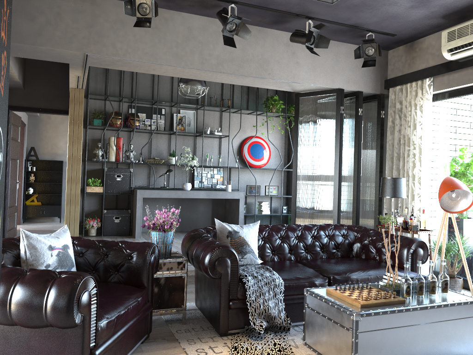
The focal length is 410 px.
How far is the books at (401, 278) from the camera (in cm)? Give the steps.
Edge pixels: (382, 279), (425, 278)
Real span ≈ 37.2 cm
Apparent span = √((425 - 382)² + (279 - 278)²) = 43 px
Distance from the camera = focal length × real span / apparent span = 410 × 37.2 / 43 = 354.7 cm
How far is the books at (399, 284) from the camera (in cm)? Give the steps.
Edge pixels: (379, 286), (425, 283)
Real span ≈ 39.8 cm
Apparent span = √((425 - 379)² + (286 - 283)²) = 46 px
Distance from the camera = focal length × real span / apparent span = 410 × 39.8 / 46 = 354.7 cm
